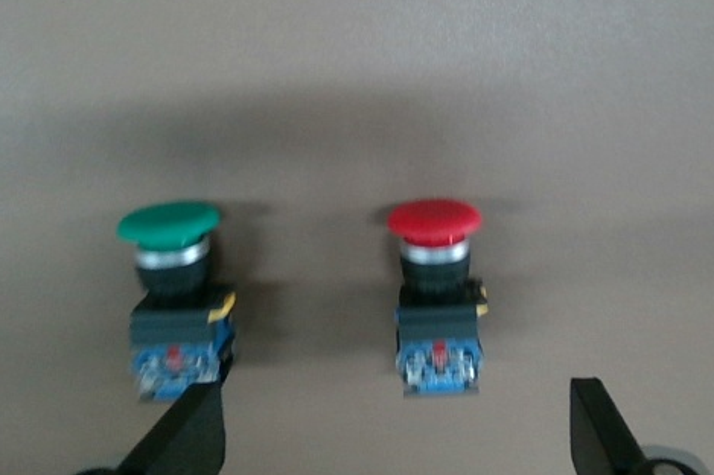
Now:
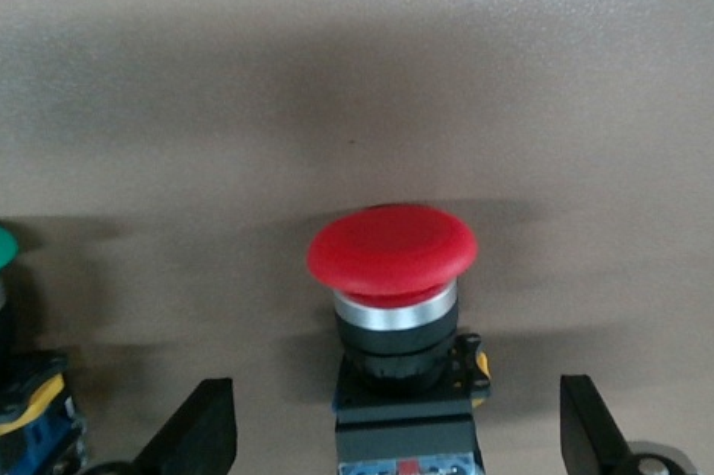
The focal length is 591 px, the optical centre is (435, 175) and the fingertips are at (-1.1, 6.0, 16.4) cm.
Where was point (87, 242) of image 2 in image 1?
[251, 217]
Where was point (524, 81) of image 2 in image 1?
[511, 129]
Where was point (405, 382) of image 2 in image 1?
[439, 296]
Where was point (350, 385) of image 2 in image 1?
[407, 296]
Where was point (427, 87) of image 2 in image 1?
[454, 131]
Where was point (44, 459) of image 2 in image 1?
[223, 344]
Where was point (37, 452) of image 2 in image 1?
[221, 338]
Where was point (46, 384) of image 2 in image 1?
[227, 299]
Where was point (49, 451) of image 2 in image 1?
[223, 342]
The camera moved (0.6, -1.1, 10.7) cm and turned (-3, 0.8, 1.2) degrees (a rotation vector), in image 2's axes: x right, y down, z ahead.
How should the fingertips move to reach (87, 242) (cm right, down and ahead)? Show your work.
Same point in image 1: (251, 217)
Lens distortion: small
Corrected for the turn = (251, 217) rotated by (3, -0.8, -1.2) degrees = (243, 190)
Shift in x = 243 − 87 = 156 px
Pixels from centre = 243 − 435 = -192 px
Depth = (focal length × move right − pixels from centre × move ahead) / shift = (591 × 0.6 − (-192) × 10.7) / 156 = (354.6 − (-2054.4)) / 156 = 2409 / 156 = 15.4 cm
Right of the camera = (x − centre x) × depth / focal length = (87 − 435) × 15.4 / 591 = -9.1 cm
Down from the camera = (y − centre y) × depth / focal length = (242 − 175) × 15.4 / 591 = 1.7 cm
Offset = (right, down, depth) − fingertips = (-9.1, 1.7, 15.4) − (-1.1, 6.0, 16.4) = (-8.0, -4.3, -1.0) cm
Is that point where the fingertips would close? no
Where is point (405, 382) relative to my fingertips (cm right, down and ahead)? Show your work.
Same point in image 1: (439, 296)
Lens distortion: small
Corrected for the turn = (439, 296) rotated by (3, -0.8, -1.2) degrees = (433, 264)
Shift in y = 264 − 382 = -118 px
Pixels from centre = 264 − 175 = 89 px
Depth = (focal length × move down − pixels from centre × move ahead) / shift = (591 × (-1.1) − 89 × 10.7) / (-118) = (-650.1 − 952.3) / (-118) = -1602.4 / (-118) = 13.6 cm
Right of the camera = (x − centre x) × depth / focal length = (405 − 435) × 13.6 / 591 = -0.7 cm
Down from the camera = (y − centre y) × depth / focal length = (382 − 175) × 13.6 / 591 = 4.8 cm
Offset = (right, down, depth) − fingertips = (-0.7, 4.8, 13.6) − (-1.1, 6.0, 16.4) = (0.4, -1.2, -2.8) cm
Is that point where the fingertips would close? maybe
